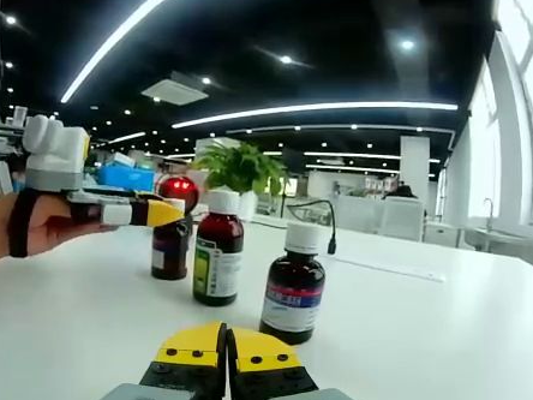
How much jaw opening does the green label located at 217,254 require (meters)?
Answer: Somewhere near 0.045 m.
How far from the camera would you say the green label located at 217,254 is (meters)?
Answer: Around 0.239 m.
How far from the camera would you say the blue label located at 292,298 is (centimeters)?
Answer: 18.0 cm.
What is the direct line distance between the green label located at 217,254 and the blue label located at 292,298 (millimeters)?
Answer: roughly 88 mm
